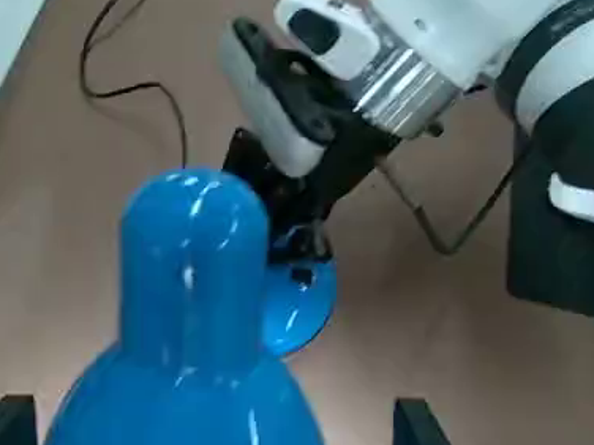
Does the camera see pixel 149,27 at a greater distance than the lampshade at 185,406? Yes or no?
yes
I want to know how far pixel 106,300 is from the camera. Measure in m. Answer in a sentence.
Pixel 106,300 is at a depth of 0.523 m.
Given pixel 435,332 and pixel 266,16, return the one farther from the camera. Answer in a sentence.
As for pixel 435,332 and pixel 266,16, the farther away is pixel 266,16.
Identify the one closer to the camera: pixel 479,150 or pixel 575,368. Answer in a sentence.
Pixel 479,150 and pixel 575,368 differ in depth, and the closer of them is pixel 575,368.
is pixel 514,86 closer than 0.7 m to the camera
Yes or no?
yes
How far is the lampshade at 185,406 away from pixel 435,332 (m)? Answer in a sentence.
The actual distance between the lampshade at 185,406 and pixel 435,332 is close to 0.427 m.
